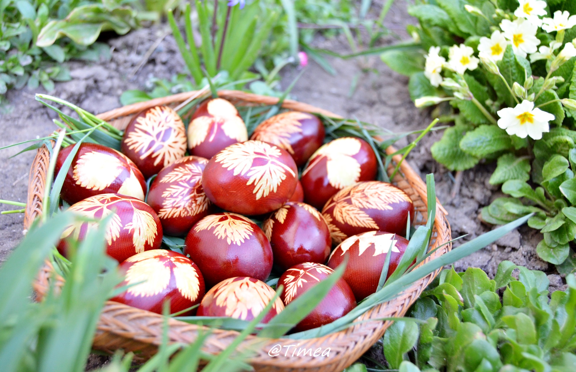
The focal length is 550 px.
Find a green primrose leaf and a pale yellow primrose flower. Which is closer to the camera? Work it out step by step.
Green primrose leaf: at (485, 141), depth ~ 40.2 cm
Pale yellow primrose flower: at (524, 120), depth ~ 35.9 cm
Comparison: 35.9 < 40.2
Closer: pale yellow primrose flower
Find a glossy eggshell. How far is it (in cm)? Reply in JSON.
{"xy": [121, 226], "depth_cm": 30.5}
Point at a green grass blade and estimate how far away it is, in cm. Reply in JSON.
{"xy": [301, 306], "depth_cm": 25.0}
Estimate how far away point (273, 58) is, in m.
0.562
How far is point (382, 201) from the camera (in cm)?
35.1
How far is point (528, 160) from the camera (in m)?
0.408
